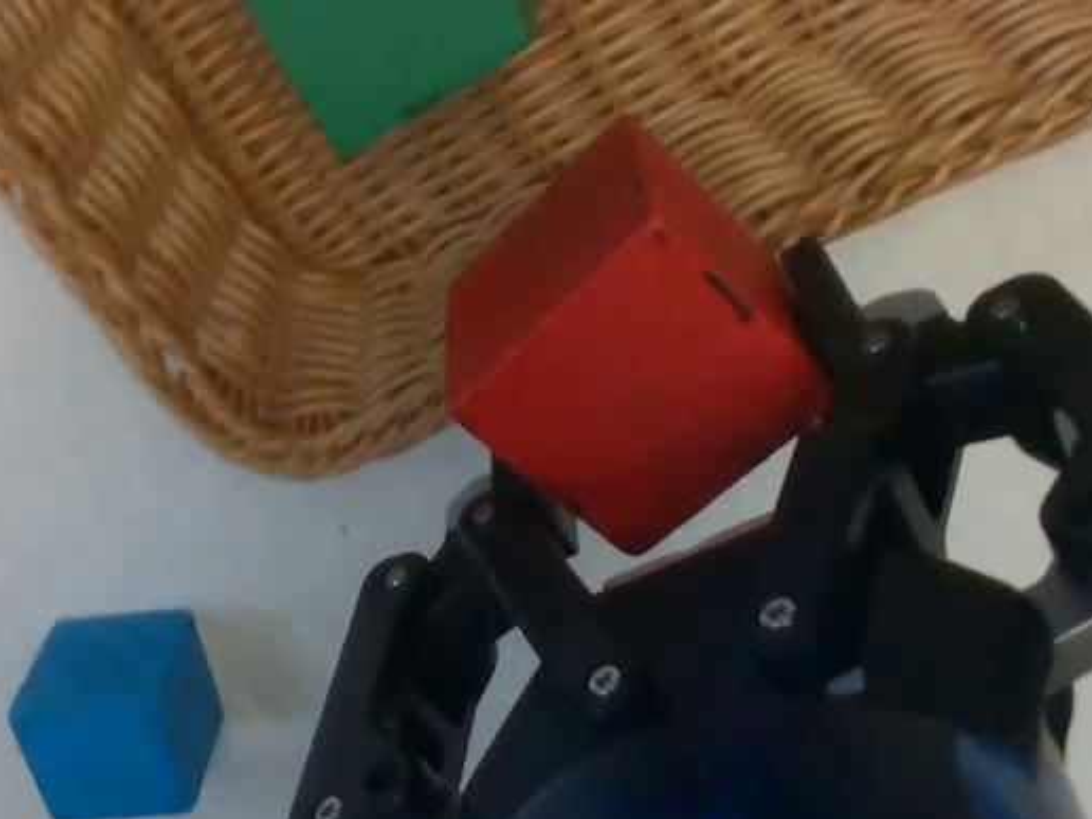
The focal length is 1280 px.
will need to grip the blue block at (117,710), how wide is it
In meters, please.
0.074
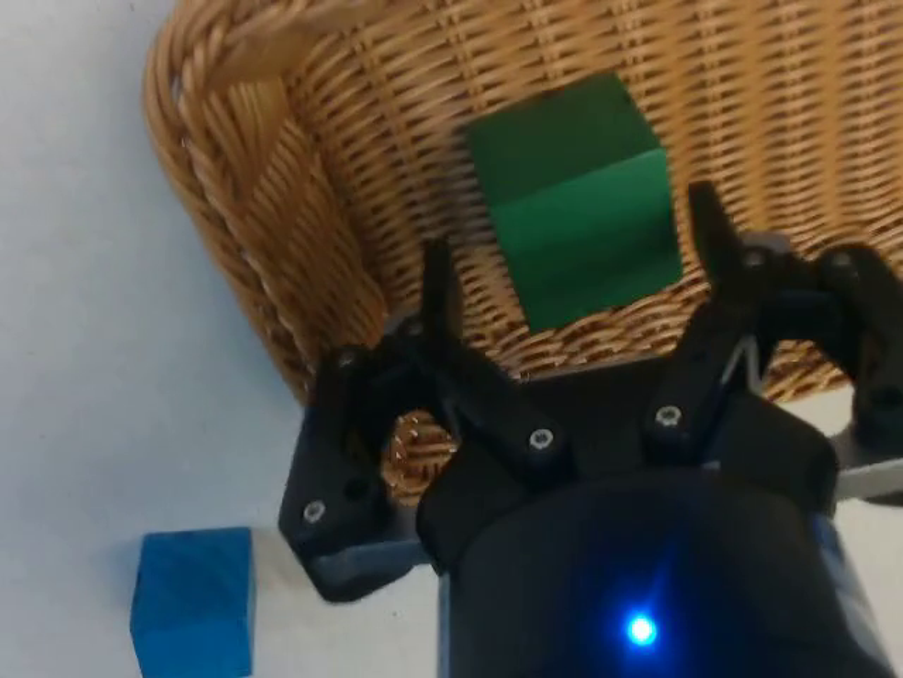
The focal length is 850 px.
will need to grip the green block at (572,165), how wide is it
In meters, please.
0.048
